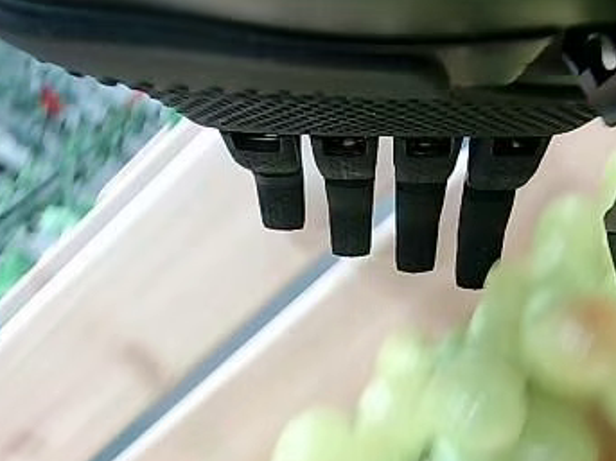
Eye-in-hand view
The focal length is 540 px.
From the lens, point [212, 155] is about 8.3 in away.
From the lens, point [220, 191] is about 8.4 in away.
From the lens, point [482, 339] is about 5.2 in away.
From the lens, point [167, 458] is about 9.8 in away.
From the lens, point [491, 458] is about 4.7 in away.
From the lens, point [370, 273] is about 8.7 in away.
